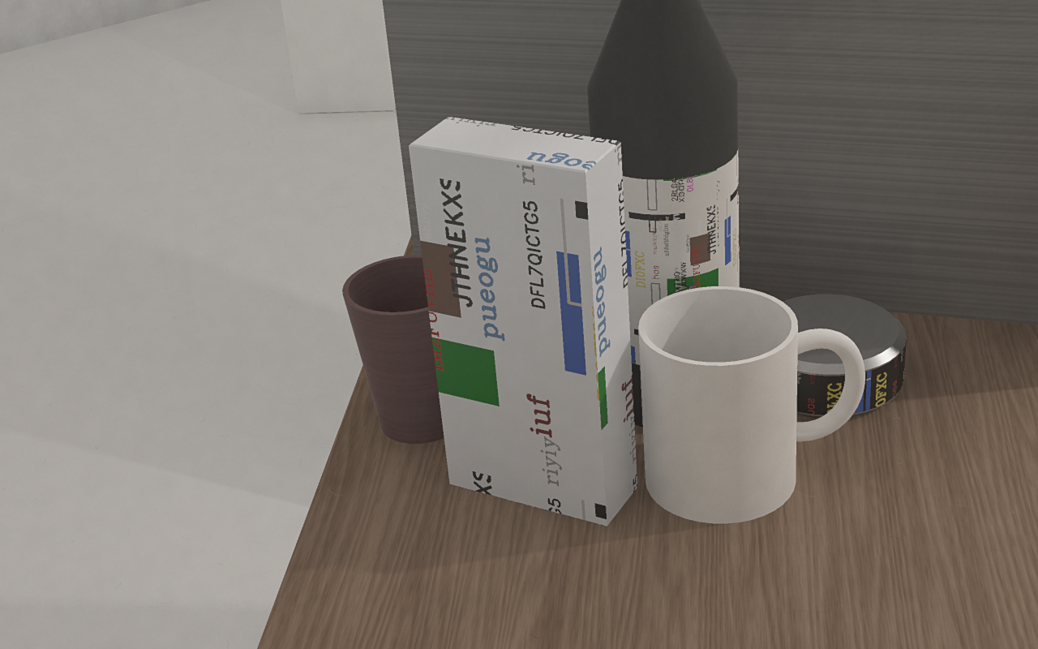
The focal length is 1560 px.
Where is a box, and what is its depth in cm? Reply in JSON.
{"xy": [529, 313], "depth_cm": 74.0}
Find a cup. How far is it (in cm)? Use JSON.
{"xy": [396, 346], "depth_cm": 82.0}
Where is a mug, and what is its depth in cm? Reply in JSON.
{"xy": [730, 408], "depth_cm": 74.3}
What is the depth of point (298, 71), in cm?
325.3
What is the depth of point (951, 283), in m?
0.922
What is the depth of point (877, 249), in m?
0.926
